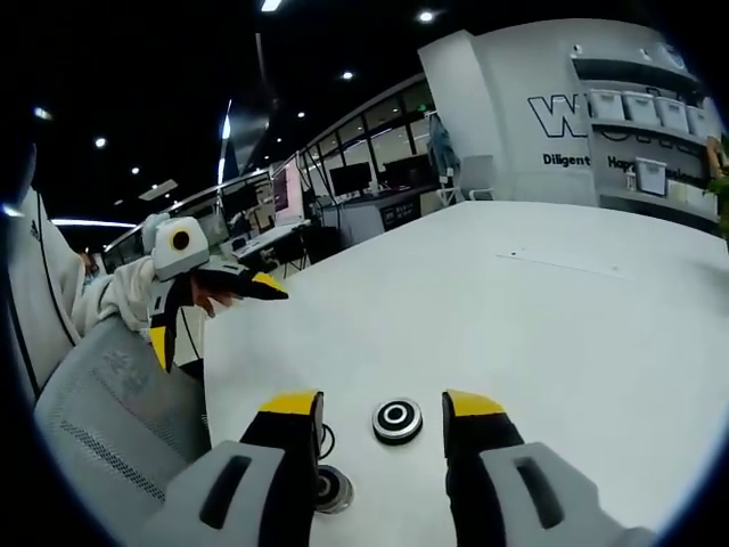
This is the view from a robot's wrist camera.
[request] So which is further, the spot at x=385, y=214 or the spot at x=257, y=459?
[reply] the spot at x=385, y=214
[request] How far back from the lens is the spot at x=578, y=246? Round it.
[reply] 38cm
[request] Which is more close to camera, the spot at x=415, y=252 or the spot at x=418, y=476?
[reply] the spot at x=418, y=476
[request] how far the spot at x=418, y=476 from the spot at x=554, y=287
Round it.
[reply] 32cm
[request] For the spot at x=180, y=207 and the spot at x=554, y=287, which is farther from the camera?
[reply] the spot at x=180, y=207
